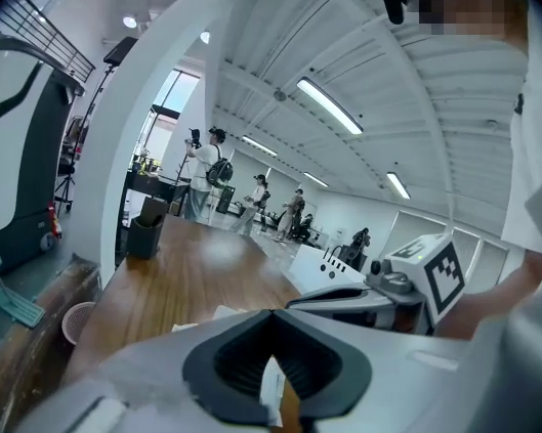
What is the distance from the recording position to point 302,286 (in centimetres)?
230.5

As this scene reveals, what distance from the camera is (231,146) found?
15.611 ft

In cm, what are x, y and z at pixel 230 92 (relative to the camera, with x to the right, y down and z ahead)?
(-81.2, -256.6, 270.5)

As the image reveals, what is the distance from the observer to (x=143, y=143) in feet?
14.451

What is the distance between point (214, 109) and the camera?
3.433 metres

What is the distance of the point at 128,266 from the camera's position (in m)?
0.286

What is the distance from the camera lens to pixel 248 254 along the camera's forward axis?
732mm

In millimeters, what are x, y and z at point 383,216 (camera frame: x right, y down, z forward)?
(3273, -52, 3980)

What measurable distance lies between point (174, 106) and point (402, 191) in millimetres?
7378

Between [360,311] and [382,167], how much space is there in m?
3.977

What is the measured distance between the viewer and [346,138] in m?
2.763

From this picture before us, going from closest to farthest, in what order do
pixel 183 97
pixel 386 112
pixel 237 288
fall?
pixel 237 288
pixel 386 112
pixel 183 97

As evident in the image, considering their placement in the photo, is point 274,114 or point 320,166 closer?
point 274,114

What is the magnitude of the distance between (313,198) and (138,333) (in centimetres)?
502.7

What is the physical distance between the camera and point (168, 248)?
1.519ft

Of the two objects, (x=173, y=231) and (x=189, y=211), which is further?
(x=189, y=211)

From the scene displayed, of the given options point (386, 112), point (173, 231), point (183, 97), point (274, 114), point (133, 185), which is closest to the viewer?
point (173, 231)

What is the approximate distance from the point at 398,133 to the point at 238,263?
9.544ft

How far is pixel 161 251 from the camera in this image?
0.424 meters

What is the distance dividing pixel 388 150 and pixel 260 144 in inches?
126.87

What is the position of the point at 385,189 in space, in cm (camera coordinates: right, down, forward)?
(308.4, -76.7, 366.4)

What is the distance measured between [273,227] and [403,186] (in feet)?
11.698

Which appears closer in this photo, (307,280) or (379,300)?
(379,300)
